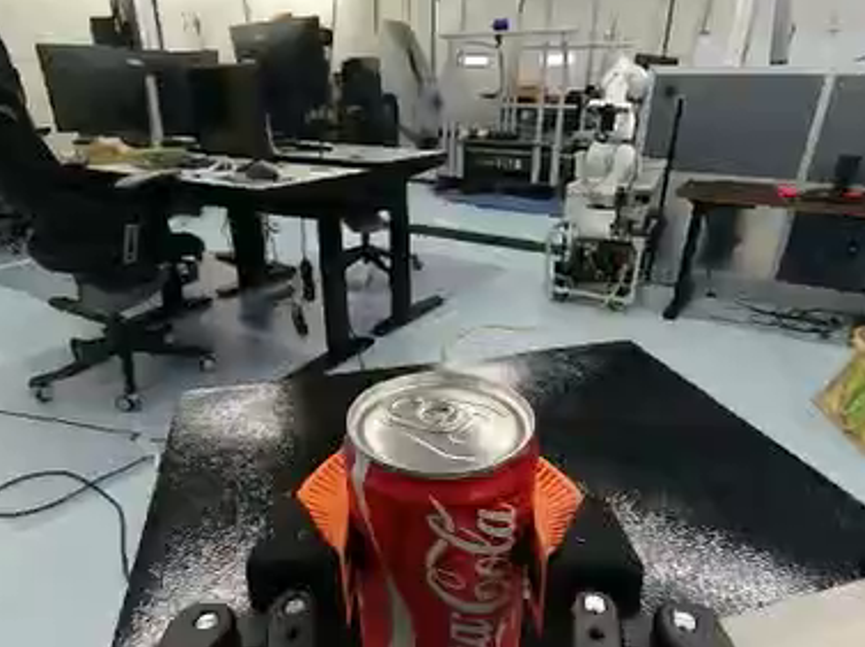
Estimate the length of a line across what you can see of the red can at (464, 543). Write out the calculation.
True span ≈ 4.4 cm
Opposite edges: (365, 543), (519, 543)
Apparent span = 519 − 365 = 154 px
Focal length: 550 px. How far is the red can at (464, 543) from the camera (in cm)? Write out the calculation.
Depth = focal length × true span ÷ apparent span = 550 × 4.4 ÷ 154 = 15.7 cm
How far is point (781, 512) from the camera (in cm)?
36.6
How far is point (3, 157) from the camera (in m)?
1.563
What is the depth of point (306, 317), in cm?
286.2
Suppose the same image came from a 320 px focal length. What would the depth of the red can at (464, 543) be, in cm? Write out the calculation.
Depth = focal length × true span ÷ apparent span = 320 × 4.4 ÷ 154 = 9.1 cm
